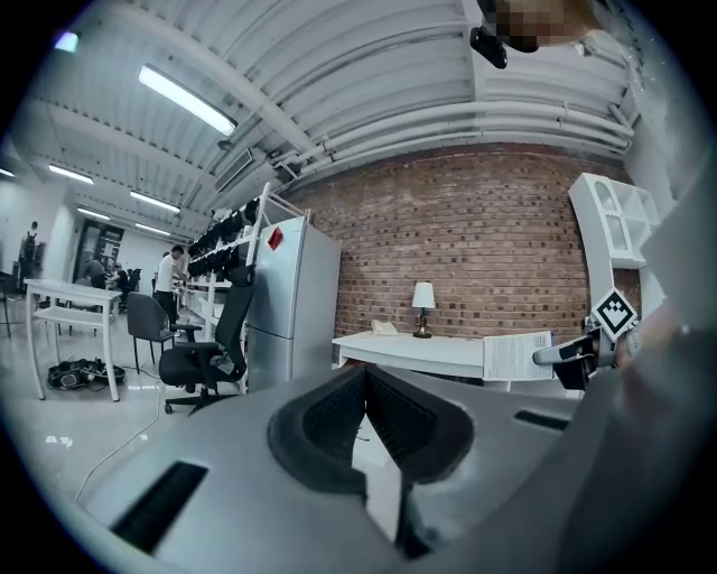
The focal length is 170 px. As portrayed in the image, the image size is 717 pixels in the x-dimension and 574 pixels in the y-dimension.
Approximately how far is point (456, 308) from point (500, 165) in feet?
4.484

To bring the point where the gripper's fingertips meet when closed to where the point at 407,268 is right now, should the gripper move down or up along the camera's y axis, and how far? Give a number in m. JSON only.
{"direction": "up", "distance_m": 0.181}

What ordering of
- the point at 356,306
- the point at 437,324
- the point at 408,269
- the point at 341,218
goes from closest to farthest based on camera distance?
1. the point at 437,324
2. the point at 408,269
3. the point at 356,306
4. the point at 341,218

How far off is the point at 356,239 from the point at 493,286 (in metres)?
1.220

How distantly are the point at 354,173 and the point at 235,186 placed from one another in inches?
74.61

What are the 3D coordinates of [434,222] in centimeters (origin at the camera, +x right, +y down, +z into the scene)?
(60.5, -51.1, 128.9)

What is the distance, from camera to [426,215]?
4.346 feet

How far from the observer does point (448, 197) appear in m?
1.258

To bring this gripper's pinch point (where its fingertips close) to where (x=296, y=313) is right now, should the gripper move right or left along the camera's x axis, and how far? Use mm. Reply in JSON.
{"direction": "left", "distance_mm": 435}

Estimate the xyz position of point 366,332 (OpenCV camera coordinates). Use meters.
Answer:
(0.043, 0.345, 1.179)

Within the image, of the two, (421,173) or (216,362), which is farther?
(421,173)

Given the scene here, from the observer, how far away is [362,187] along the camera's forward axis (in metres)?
1.654

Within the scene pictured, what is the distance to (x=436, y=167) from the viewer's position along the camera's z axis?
1.334 metres

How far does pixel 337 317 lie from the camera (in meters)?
1.551

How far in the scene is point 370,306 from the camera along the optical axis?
1.428 m

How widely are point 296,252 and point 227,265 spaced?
2.500ft

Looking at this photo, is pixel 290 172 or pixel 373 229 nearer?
pixel 373 229

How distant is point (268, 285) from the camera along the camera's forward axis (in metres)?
1.144

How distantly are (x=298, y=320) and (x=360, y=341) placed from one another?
462 millimetres

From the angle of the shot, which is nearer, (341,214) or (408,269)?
(408,269)

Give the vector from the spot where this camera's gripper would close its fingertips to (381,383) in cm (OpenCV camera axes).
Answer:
(0.4, 0.4, -2.1)

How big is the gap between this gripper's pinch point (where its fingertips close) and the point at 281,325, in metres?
1.082

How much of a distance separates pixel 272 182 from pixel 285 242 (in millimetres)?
1611

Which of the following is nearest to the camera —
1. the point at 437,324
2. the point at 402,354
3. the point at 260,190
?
the point at 402,354

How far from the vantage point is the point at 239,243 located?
1.368 meters

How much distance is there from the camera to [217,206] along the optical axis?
255.6 centimetres

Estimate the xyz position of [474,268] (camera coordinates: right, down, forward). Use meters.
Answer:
(0.840, -0.116, 1.112)
